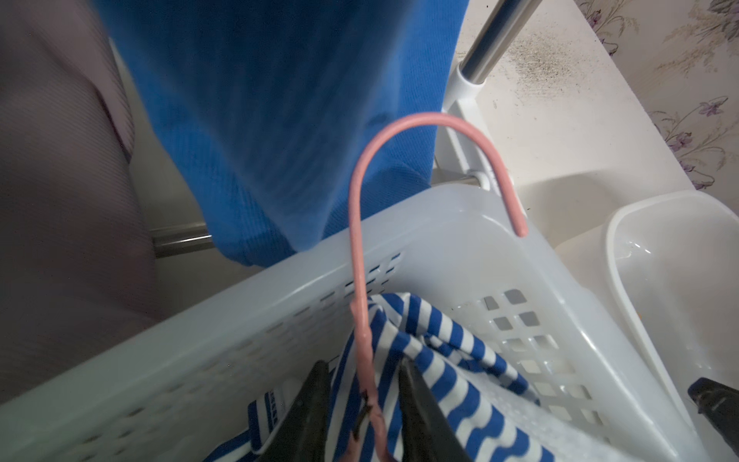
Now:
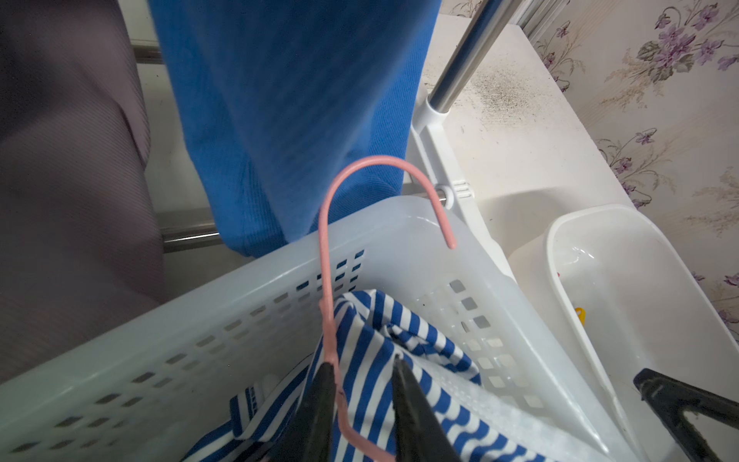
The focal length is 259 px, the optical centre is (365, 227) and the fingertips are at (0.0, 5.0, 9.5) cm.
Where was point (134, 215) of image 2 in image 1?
[118, 217]
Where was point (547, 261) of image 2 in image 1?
[606, 258]
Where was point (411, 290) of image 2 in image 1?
[453, 297]
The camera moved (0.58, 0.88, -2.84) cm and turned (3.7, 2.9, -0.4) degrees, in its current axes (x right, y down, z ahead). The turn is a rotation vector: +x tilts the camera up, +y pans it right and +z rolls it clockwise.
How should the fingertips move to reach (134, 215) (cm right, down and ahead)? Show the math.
Match in image 1: (118, 217)
Lens distortion: small
Without the rotation = (118, 217) rotated by (-3.7, -2.9, 0.4) degrees = (92, 232)
Parallax in x = 92 - 134 = -42 px
Pixels from centre = 92 - 365 = -273 px
Depth = (focal length × move right - pixels from centre × move ahead) / parallax = (259 × 0.58 - (-273) × (-2.84)) / (-42) = (150.22 - 775.32) / (-42) = -625.1 / (-42) = 14.9 cm
Right of the camera = (x - centre x) × depth / focal length = (134 - 365) × 14.9 / 259 = -13.3 cm
Down from the camera = (y - centre y) × depth / focal length = (215 - 227) × 14.9 / 259 = -0.7 cm
From the fingertips = (right, down, depth) - fingertips = (-13.3, -0.7, 14.9) - (0.0, 5.0, 9.5) = (-13.3, -5.7, 5.4) cm
Would closing now pinch that exact spot? no
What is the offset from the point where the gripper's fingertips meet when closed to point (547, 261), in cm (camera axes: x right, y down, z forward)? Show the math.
Match in image 1: (606, 258)
Lens distortion: small
Without the rotation = (606, 258) rotated by (-3.7, -2.9, 0.4) degrees = (585, 275)
Parallax in x = 585 - 547 = 38 px
Pixels from centre = 585 - 365 = 220 px
Depth = (focal length × move right - pixels from centre × move ahead) / parallax = (259 × 0.58 - 220 × (-2.84)) / 38 = (150.22 - (-624.8)) / 38 = 775.02 / 38 = 20.4 cm
Right of the camera ≈ 14.4 cm
Down from the camera ≈ 2.5 cm
From the fingertips = (right, down, depth) - fingertips = (14.4, 2.5, 20.4) - (0.0, 5.0, 9.5) = (14.4, -2.5, 10.9) cm
Would closing now pinch that exact spot? no
